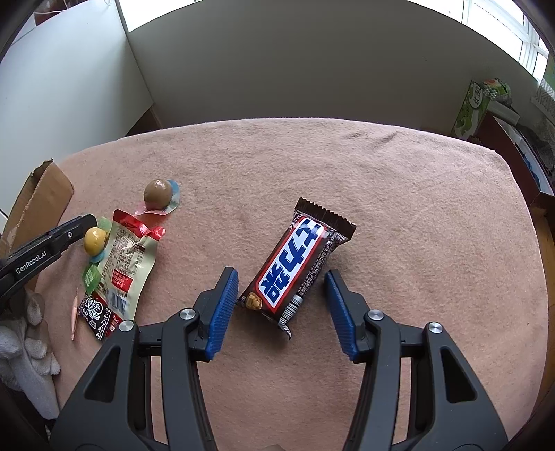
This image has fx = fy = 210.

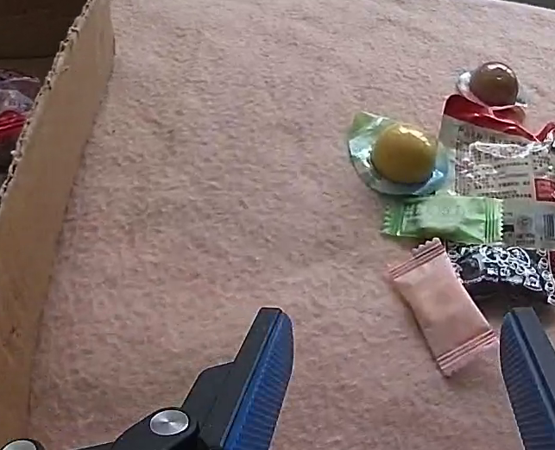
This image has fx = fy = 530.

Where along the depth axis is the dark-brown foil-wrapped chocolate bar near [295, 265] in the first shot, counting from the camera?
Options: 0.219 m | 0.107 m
0.107 m
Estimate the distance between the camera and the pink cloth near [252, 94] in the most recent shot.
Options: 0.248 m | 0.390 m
0.248 m
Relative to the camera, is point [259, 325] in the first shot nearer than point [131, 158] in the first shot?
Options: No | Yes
Yes
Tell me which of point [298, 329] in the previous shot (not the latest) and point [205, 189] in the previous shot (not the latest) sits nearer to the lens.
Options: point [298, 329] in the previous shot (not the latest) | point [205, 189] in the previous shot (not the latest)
point [298, 329] in the previous shot (not the latest)
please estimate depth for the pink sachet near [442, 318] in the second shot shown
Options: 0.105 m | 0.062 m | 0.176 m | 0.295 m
0.176 m
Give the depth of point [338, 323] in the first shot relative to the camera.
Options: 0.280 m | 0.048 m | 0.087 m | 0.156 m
0.087 m
